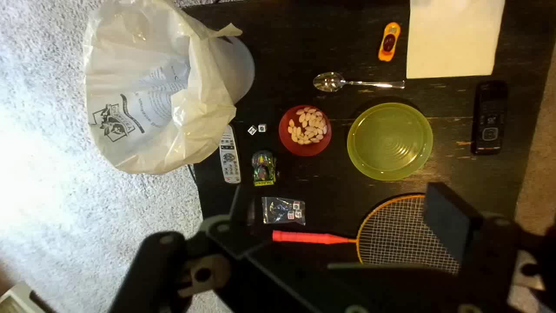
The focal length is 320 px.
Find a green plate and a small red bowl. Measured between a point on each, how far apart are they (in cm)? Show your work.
Green plate: at (391, 131), depth: about 73.5 cm
Small red bowl: at (307, 150), depth: about 78.9 cm
Difference across the image: about 19.2 cm
Depth difference = 78.9 - 73.5 = 5.4 cm
Distance = sqrt(difference across the image^2 + depth difference^2) = sqrt(19.2^2 + 5.4^2) = 19.9 cm
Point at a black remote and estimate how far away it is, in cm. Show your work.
Pixel: (491, 97)
Opposite edges: (488, 153), (492, 81)
Size in the image = sqrt((492 - 488)^2 + (153 - 81)^2) = 72 px
Physical size: about 15.6 cm
Distance = focal length * physical size / size in the image = 320 * 15.6 / 72 = 69.3 cm
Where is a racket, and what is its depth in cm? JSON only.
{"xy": [396, 240], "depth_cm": 84.2}
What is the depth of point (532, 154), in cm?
104.5
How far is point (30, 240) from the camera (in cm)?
195.3
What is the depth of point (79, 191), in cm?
171.0
